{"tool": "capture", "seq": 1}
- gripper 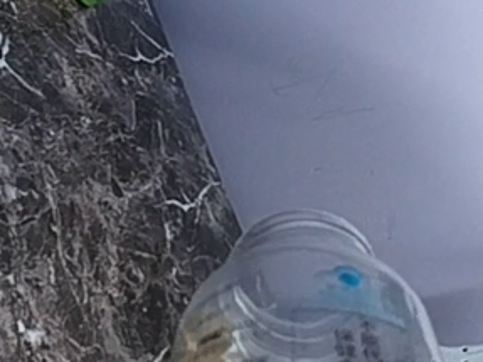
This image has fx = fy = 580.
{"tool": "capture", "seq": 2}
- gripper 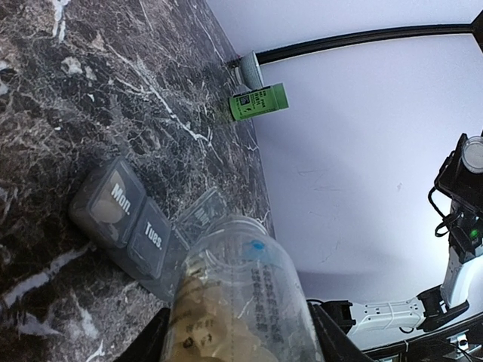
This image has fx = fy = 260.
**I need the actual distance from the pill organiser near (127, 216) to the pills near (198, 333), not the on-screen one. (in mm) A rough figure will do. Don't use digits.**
seventy-one millimetres

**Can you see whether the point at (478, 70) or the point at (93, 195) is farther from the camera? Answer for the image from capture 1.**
the point at (478, 70)

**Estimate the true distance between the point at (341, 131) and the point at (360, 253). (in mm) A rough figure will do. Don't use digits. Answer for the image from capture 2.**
three hundred sixty-nine millimetres

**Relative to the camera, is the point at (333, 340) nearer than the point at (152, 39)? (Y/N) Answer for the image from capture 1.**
Y

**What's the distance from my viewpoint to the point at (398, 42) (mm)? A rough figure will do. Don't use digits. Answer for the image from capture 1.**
seven hundred thirty-two millimetres

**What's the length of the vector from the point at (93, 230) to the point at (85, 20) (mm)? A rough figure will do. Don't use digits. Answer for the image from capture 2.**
one hundred thirty-five millimetres

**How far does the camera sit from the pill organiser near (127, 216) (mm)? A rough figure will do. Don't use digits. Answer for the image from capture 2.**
one hundred twelve millimetres

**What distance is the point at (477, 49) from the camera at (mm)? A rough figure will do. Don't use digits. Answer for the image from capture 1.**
seven hundred eight millimetres

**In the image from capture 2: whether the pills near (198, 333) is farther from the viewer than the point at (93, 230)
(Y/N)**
N

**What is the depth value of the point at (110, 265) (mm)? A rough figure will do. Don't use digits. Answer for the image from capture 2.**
one hundred twenty-one millimetres

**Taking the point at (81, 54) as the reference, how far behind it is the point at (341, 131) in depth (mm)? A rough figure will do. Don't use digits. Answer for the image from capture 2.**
five hundred ninety-six millimetres

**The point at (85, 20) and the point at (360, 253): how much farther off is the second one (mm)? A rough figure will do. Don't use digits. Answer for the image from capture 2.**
five hundred fifty-five millimetres

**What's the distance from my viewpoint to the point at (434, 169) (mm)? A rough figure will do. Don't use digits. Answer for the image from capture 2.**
six hundred twenty-seven millimetres

